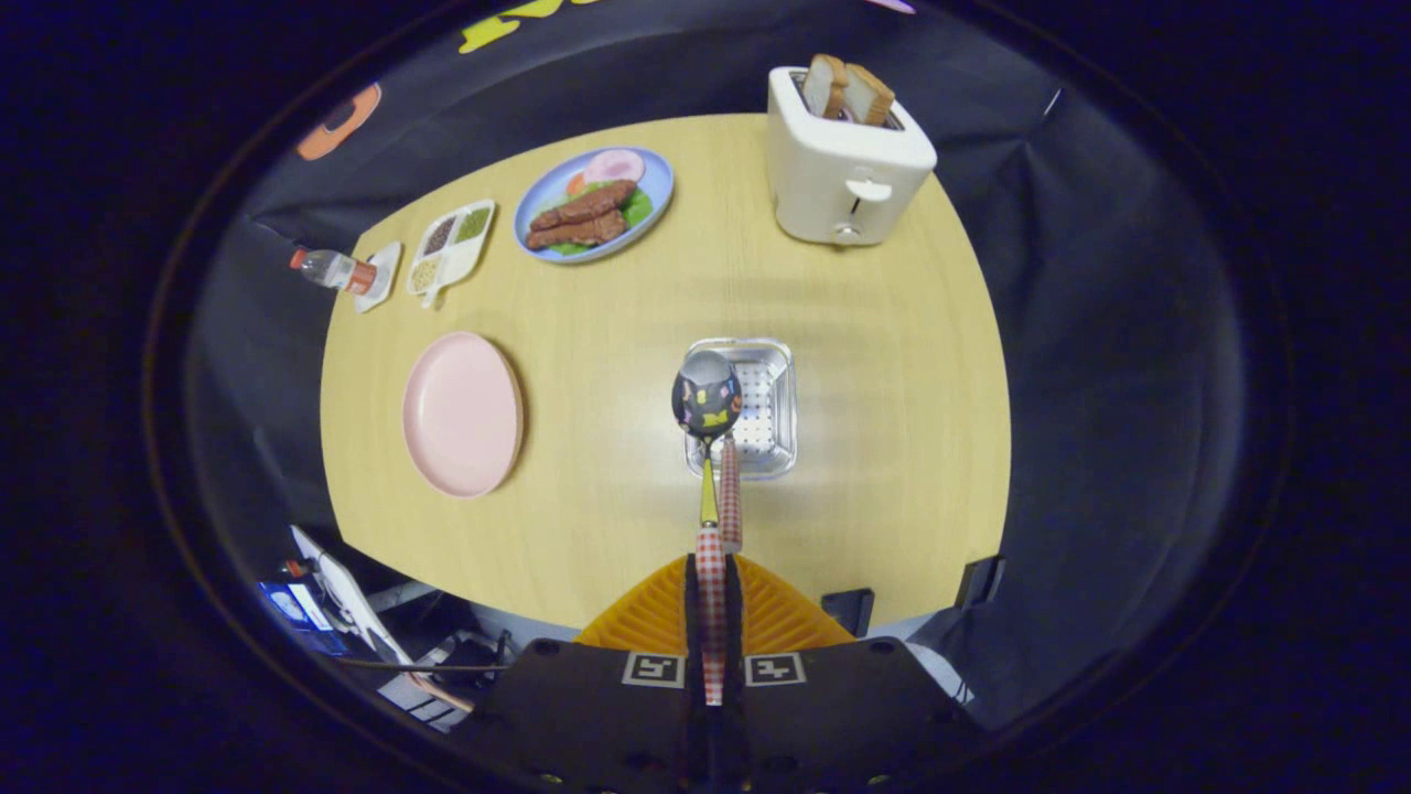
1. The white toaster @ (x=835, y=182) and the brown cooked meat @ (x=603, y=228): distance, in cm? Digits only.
23.5
